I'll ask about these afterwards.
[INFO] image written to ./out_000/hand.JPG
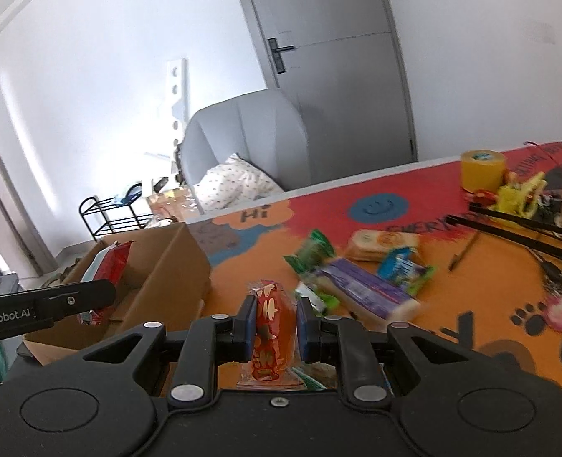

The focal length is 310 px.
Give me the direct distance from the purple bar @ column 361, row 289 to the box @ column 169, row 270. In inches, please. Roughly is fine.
The box @ column 169, row 270 lies at a distance from the purple bar @ column 361, row 289 of about 8 inches.
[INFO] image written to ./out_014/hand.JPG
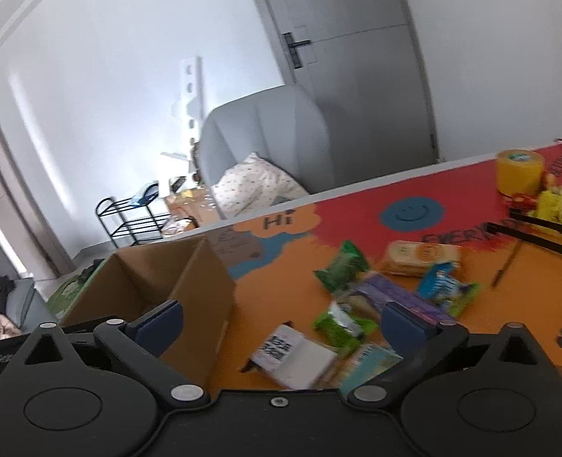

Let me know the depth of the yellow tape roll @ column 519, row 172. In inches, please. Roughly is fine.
Measured from the camera, the yellow tape roll @ column 519, row 172 is 13 inches away.
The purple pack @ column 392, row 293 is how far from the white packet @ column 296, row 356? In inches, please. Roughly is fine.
The straight-line distance between the white packet @ column 296, row 356 and the purple pack @ column 392, row 293 is 4 inches.
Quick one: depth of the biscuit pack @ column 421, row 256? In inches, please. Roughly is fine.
In camera coordinates, the biscuit pack @ column 421, row 256 has a depth of 12 inches.
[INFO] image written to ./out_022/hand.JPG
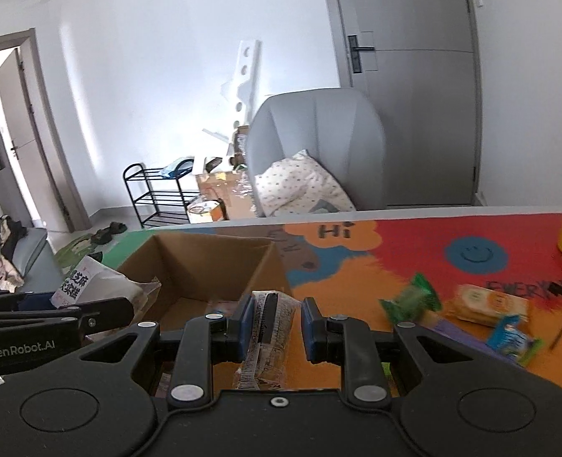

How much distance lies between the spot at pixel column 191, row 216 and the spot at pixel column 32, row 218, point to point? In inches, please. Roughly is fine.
distance from the spot at pixel column 191, row 216 to the spot at pixel column 32, row 218 is roughly 100 inches
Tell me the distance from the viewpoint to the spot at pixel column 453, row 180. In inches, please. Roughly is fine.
The image puts the spot at pixel column 453, row 180 at a depth of 71 inches.
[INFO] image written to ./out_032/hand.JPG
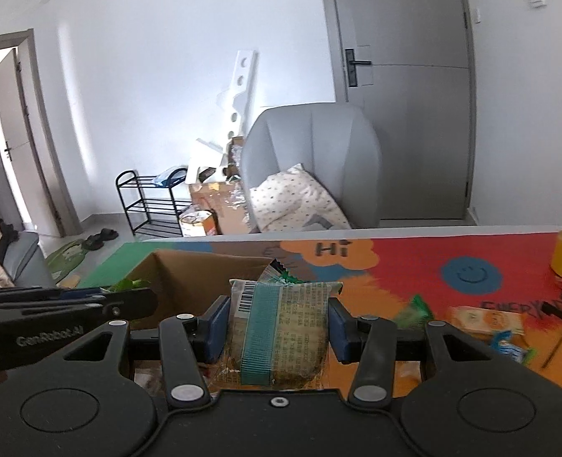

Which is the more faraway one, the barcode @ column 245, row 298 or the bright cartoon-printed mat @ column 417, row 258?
Given the barcode @ column 245, row 298 and the bright cartoon-printed mat @ column 417, row 258, the farther one from the lens is the bright cartoon-printed mat.
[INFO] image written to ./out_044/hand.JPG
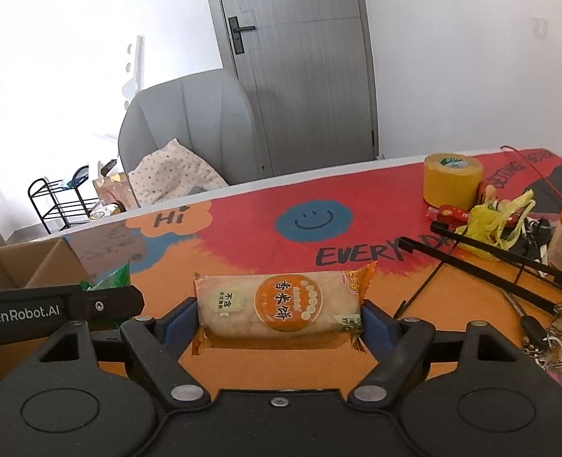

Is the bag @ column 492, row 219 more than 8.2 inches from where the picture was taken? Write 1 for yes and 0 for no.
1
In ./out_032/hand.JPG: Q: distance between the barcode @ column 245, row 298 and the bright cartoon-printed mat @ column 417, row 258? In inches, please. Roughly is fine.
The 3D distance between the barcode @ column 245, row 298 and the bright cartoon-printed mat @ column 417, row 258 comes to 15 inches.
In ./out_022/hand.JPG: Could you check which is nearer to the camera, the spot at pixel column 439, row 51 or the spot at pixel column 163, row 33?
Of the two, the spot at pixel column 439, row 51 and the spot at pixel column 163, row 33, the one nearest the camera is the spot at pixel column 439, row 51.
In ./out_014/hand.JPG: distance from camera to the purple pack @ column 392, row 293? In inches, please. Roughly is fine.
The distance from the camera to the purple pack @ column 392, row 293 is 11 inches.
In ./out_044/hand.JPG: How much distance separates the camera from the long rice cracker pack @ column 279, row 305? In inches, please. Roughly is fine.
The long rice cracker pack @ column 279, row 305 is at a depth of 5 inches.
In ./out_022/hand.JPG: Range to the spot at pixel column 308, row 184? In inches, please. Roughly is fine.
The range from the camera to the spot at pixel column 308, row 184 is 39 inches.
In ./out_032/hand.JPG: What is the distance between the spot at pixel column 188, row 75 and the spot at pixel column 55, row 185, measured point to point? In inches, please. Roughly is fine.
The direct distance between the spot at pixel column 188, row 75 and the spot at pixel column 55, row 185 works out to 65 inches.
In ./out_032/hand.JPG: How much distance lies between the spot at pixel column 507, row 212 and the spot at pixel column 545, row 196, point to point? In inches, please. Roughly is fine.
A straight line from the spot at pixel column 507, row 212 to the spot at pixel column 545, row 196 would be 15 inches long.
